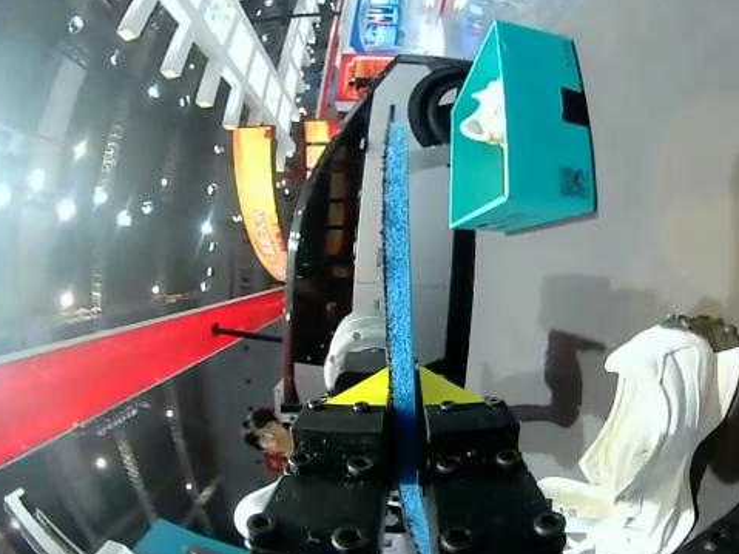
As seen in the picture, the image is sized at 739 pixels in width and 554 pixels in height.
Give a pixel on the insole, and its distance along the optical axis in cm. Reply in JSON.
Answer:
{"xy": [398, 253], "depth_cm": 9.1}

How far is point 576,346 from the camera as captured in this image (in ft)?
1.33

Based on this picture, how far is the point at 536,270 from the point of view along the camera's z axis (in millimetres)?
562

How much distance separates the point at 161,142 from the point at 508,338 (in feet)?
21.28

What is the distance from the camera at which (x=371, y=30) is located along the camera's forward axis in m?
5.67

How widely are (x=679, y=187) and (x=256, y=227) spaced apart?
7.01 m

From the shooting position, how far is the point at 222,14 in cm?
474.2

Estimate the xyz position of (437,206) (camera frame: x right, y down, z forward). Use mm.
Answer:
(567, -598, 2669)

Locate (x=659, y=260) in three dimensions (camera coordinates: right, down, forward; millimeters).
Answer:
(298, -11, 240)

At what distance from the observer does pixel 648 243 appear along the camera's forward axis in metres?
0.26

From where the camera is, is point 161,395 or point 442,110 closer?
point 442,110

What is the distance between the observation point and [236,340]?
21.997 ft

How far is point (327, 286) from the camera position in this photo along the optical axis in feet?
9.20

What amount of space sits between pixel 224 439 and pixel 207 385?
131.3 cm

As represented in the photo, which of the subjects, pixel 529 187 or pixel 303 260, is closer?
pixel 529 187

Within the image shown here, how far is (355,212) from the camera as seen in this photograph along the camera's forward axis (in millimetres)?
2735

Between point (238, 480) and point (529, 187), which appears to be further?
point (238, 480)

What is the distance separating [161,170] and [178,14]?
3.11 metres
